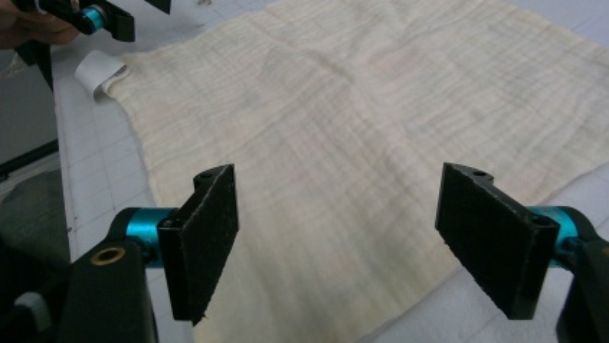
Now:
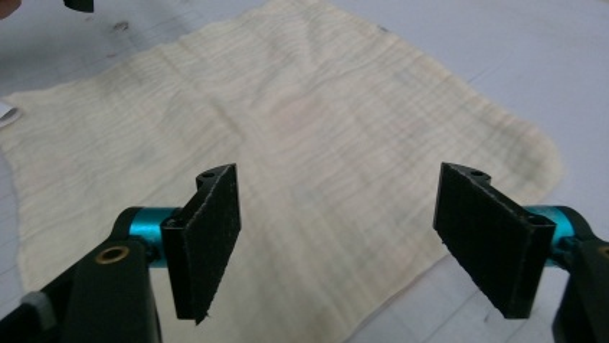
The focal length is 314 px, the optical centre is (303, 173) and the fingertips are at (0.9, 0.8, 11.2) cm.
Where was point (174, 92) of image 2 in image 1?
[270, 49]
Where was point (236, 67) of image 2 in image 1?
[325, 28]
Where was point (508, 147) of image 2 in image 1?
out of view
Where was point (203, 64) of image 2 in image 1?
[292, 27]
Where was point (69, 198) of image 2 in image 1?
[186, 135]
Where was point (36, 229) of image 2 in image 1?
[161, 160]
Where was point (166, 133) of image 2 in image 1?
[267, 82]
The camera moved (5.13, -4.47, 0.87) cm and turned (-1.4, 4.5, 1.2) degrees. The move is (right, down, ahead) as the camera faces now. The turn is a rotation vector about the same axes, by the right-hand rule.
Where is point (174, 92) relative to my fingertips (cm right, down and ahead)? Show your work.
Same point in image 1: (270, 49)
Lens distortion: small
With the camera's turn undone = (270, 49) rotated by (1.4, -4.5, -1.2) degrees = (242, 40)
Parallax in x = 242 - 174 = 68 px
Pixels from centre = 242 - 303 = -61 px
Depth = (focal length * move right - pixels from centre * move ahead) / parallax = (314 * 5.13 - (-61) * 0.87) / 68 = (1610.82 - (-53.07)) / 68 = 1663.89 / 68 = 24.5 cm
Right of the camera = (x - centre x) * depth / focal length = (174 - 303) * 24.5 / 314 = -10.1 cm
Down from the camera = (y - centre y) * depth / focal length = (92 - 173) * 24.5 / 314 = -6.3 cm
Offset = (right, down, depth) - fingertips = (-10.1, -6.3, 24.5) - (0.9, 0.8, 11.2) = (-11.0, -7.1, 13.3) cm
Between the fingers? no
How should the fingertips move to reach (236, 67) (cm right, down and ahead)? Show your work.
Same point in image 1: (325, 28)
Lens distortion: small
With the camera's turn undone = (325, 28) rotated by (1.4, -4.5, -1.2) degrees = (297, 19)
Parallax in x = 297 - 236 = 61 px
Pixels from centre = 297 - 303 = -6 px
Depth = (focal length * move right - pixels from centre * move ahead) / parallax = (314 * 5.13 - (-6) * 0.87) / 61 = (1610.82 - (-5.22)) / 61 = 1616.04 / 61 = 26.5 cm
Right of the camera = (x - centre x) * depth / focal length = (236 - 303) * 26.5 / 314 = -5.7 cm
Down from the camera = (y - centre y) * depth / focal length = (67 - 173) * 26.5 / 314 = -8.9 cm
Offset = (right, down, depth) - fingertips = (-5.7, -8.9, 26.5) - (0.9, 0.8, 11.2) = (-6.6, -9.7, 15.3) cm
Between the fingers? no
